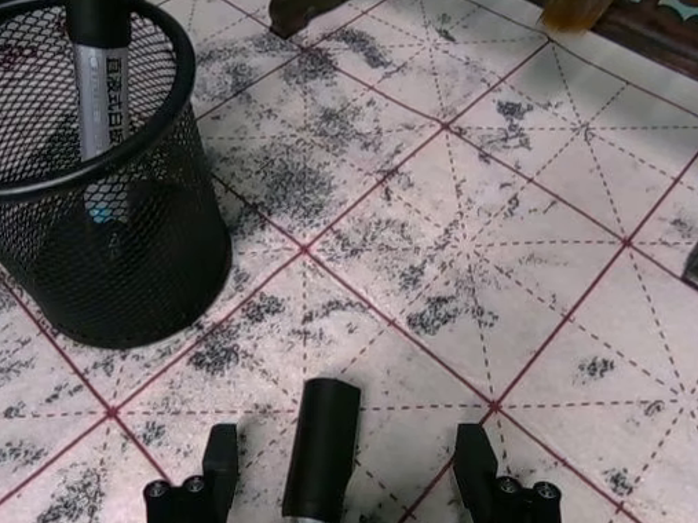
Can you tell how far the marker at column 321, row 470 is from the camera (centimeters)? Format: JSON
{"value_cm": 16.9}
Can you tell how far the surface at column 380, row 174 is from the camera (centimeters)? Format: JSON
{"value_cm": 26.0}
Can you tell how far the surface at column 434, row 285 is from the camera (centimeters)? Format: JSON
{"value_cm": 22.8}
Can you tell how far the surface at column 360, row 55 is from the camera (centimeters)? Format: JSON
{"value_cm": 30.8}
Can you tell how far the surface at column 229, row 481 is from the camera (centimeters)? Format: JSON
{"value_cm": 14.2}
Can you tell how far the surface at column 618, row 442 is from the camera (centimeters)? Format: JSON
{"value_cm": 19.4}
